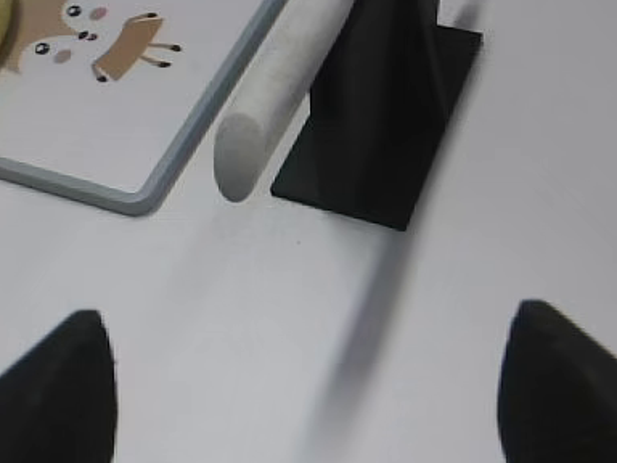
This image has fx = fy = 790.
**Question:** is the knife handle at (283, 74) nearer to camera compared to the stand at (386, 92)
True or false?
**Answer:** True

